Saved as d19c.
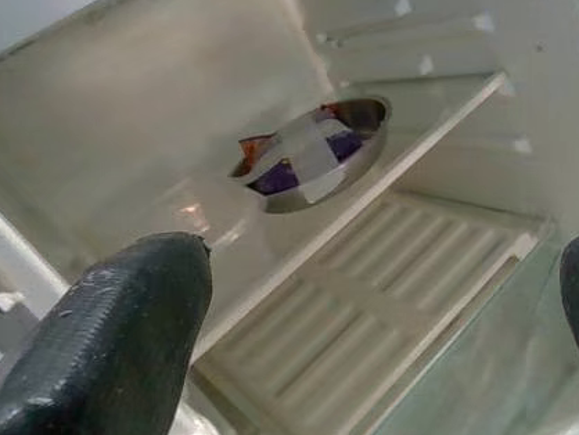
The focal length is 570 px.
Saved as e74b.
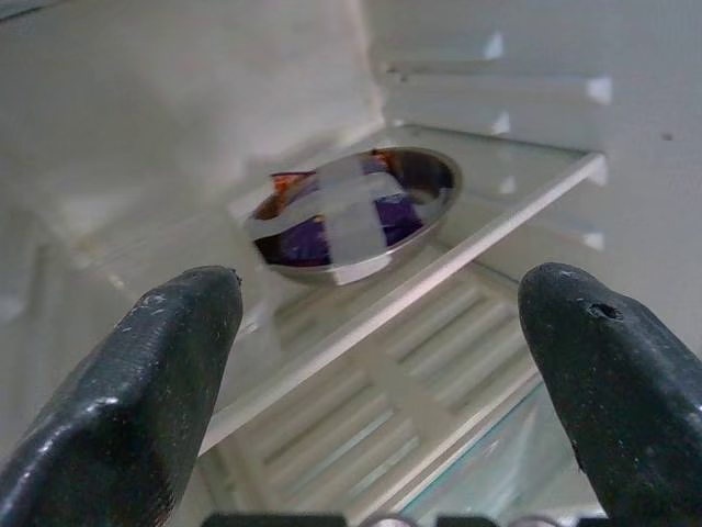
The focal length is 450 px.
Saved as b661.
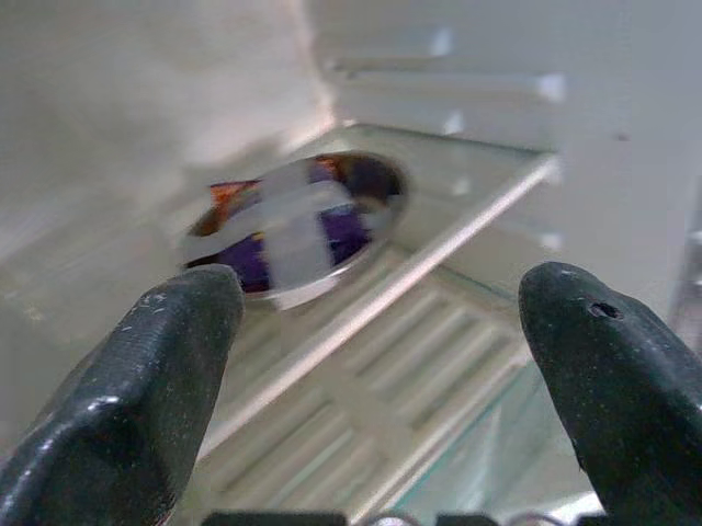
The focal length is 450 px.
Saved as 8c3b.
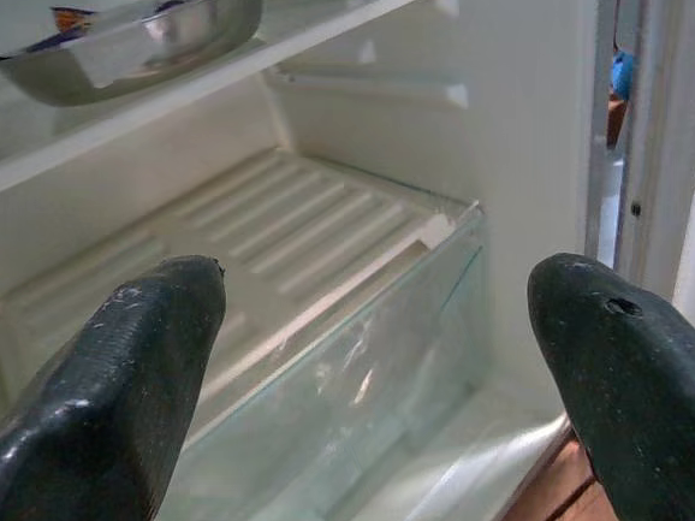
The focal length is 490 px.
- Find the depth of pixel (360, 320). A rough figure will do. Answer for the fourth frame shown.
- Around 355 mm.
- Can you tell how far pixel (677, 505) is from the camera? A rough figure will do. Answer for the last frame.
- Around 63 mm.
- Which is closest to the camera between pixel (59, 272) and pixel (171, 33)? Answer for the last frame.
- Pixel (171, 33).
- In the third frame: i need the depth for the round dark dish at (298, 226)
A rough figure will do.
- Around 278 mm.
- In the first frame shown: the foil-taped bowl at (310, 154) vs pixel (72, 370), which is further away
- The foil-taped bowl at (310, 154).
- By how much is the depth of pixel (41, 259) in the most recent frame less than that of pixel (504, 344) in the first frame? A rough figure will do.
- 110 mm.
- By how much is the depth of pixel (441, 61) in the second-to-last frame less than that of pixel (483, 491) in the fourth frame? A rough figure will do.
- 117 mm.
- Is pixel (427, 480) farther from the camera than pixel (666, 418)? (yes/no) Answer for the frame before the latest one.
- Yes.
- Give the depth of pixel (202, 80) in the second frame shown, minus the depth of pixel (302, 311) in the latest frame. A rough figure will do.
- 54 mm.
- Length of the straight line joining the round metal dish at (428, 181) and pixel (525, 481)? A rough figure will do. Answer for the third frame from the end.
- Around 378 mm.
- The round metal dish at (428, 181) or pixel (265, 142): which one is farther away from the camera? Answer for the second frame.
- Pixel (265, 142).
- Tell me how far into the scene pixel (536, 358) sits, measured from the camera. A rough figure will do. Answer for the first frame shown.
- Around 620 mm.
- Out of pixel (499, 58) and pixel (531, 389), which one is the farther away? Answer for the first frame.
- Pixel (531, 389).
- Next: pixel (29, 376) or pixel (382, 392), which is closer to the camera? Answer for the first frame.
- Pixel (29, 376).
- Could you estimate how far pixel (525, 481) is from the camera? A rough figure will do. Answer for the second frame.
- Around 505 mm.
